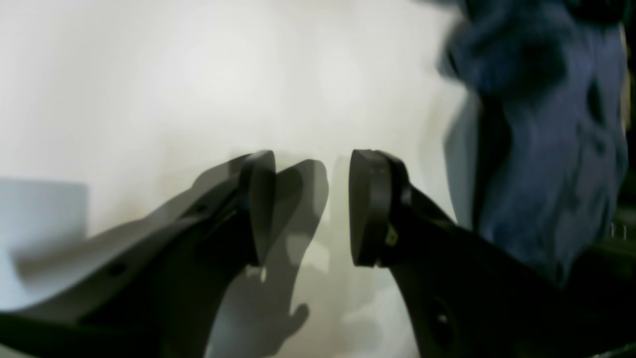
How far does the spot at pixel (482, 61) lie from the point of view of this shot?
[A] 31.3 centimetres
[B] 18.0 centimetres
B
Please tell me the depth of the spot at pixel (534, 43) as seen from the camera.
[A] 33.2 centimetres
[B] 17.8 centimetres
B
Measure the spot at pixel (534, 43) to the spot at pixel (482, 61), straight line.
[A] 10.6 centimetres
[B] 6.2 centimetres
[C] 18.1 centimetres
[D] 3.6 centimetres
D
